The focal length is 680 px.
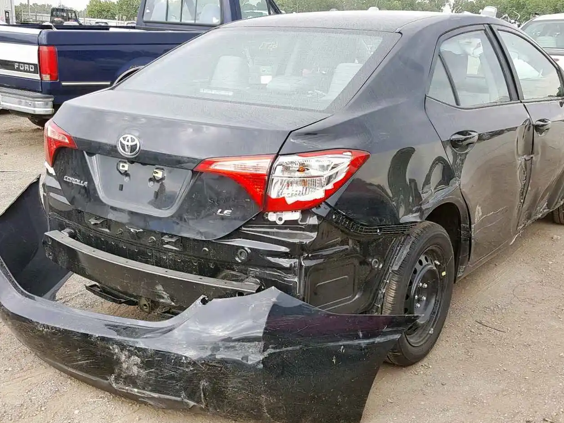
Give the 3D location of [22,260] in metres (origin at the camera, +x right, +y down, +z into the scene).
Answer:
(-1.36, 0.26, 3.54)

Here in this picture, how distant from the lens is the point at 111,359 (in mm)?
2615

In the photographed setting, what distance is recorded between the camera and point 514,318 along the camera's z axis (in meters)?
3.95

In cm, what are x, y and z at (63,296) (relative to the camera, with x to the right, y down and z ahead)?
(-130, 50, 403)

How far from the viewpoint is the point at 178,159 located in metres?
2.67

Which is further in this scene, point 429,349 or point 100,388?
point 429,349

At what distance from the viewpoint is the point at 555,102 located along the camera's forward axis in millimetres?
4483

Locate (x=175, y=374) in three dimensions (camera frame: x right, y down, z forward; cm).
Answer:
(-40, 61, 251)

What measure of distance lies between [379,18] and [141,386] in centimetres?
221

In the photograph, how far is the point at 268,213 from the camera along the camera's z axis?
8.35 feet

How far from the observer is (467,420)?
2924 mm

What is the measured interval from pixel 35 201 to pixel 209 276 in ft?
4.87

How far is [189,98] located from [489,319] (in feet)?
7.04

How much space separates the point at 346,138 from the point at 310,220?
15.3 inches

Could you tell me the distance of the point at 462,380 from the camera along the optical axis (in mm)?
3257

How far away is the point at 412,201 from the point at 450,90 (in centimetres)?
76

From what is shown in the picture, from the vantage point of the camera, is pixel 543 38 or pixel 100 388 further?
pixel 543 38

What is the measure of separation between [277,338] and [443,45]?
187cm

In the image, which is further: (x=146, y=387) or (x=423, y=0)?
(x=423, y=0)

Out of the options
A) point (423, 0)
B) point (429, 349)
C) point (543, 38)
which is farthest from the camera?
point (423, 0)

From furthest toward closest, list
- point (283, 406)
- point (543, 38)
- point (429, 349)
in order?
point (543, 38) > point (429, 349) > point (283, 406)

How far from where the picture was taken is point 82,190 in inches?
118

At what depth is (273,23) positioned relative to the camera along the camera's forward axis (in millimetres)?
3733
